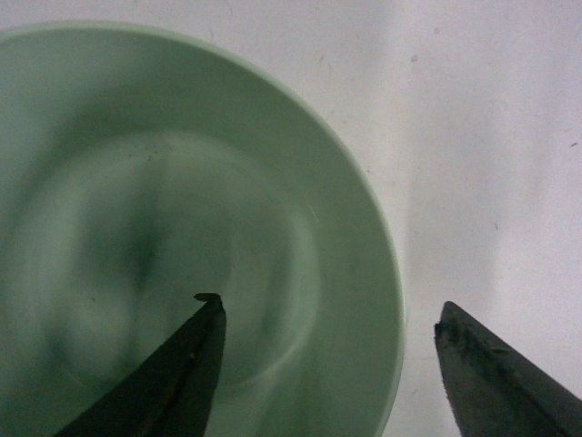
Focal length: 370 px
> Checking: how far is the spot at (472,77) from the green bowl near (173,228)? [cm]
About 11.2 cm
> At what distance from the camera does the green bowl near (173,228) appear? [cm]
About 12.1 cm
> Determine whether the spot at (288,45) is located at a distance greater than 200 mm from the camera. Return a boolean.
False
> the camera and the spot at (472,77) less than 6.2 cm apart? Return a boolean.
False
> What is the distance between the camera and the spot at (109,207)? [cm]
About 11.7 cm
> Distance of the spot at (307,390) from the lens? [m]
About 0.120 m
